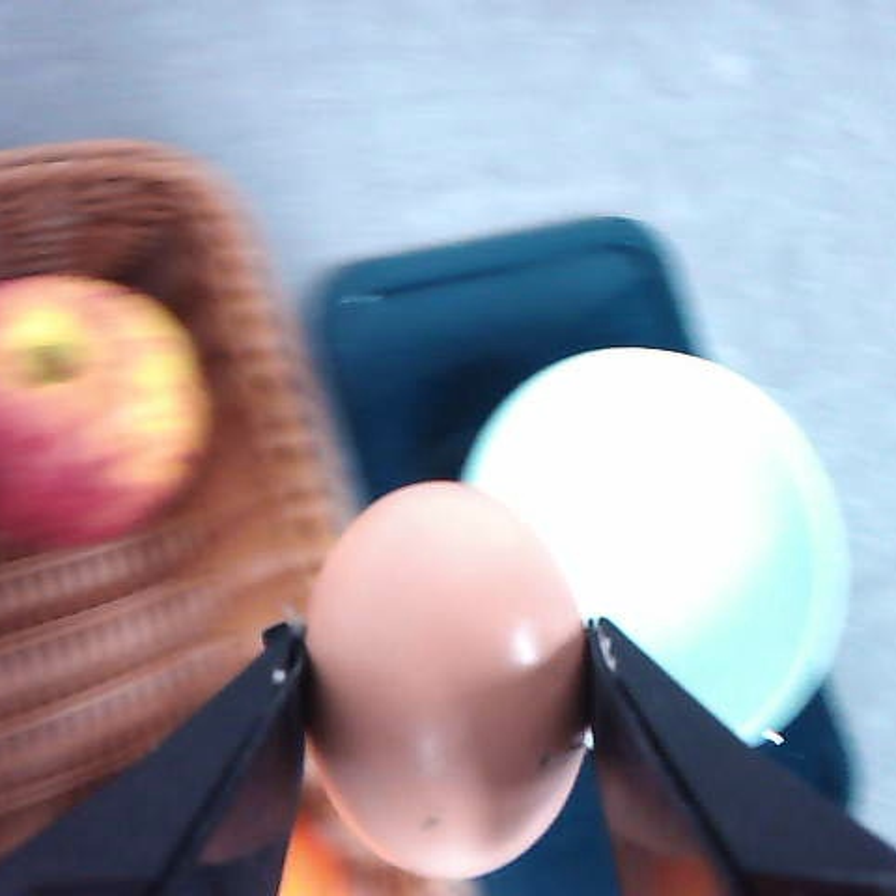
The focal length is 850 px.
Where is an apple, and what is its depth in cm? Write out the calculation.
Position in the image: (51, 402)
Opposite edges: (15, 281), (90, 541)
Apparent size = sqrt((90 - 15)**2 + (541 - 281)**2) = 271 px
True size ~ 7.2 cm
Depth = focal length * true size / apparent size = 850 * 7.2 / 271 = 22.6 cm
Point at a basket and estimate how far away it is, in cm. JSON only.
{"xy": [10, 672], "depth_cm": 25.6}
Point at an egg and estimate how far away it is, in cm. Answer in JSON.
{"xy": [445, 633], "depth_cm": 10.9}
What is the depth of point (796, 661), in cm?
29.1
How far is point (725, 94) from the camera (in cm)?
42.0
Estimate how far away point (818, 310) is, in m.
0.407
